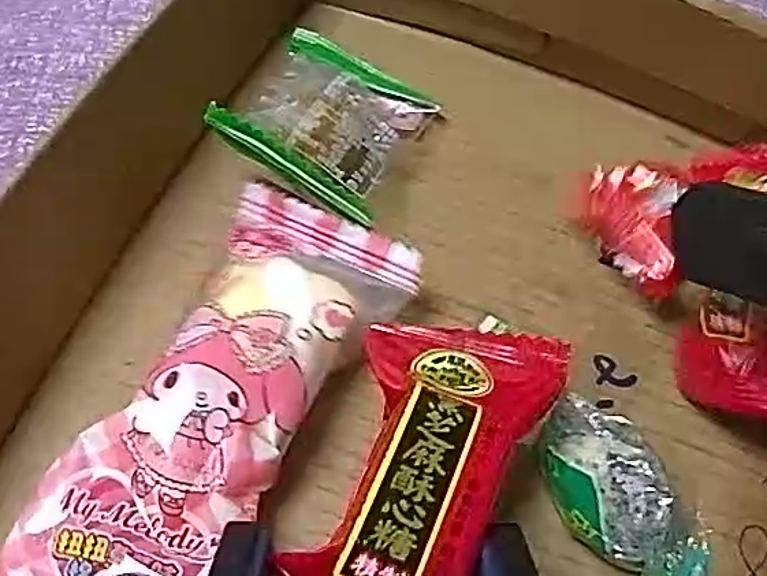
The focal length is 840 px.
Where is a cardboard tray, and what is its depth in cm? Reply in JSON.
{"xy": [559, 59], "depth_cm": 20.7}
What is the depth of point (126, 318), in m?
0.17
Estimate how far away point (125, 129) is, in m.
0.16
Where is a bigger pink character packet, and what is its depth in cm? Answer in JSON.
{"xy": [111, 546], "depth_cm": 12.7}
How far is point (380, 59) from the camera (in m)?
0.21
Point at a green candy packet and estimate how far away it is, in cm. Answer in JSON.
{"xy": [324, 126], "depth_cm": 16.7}
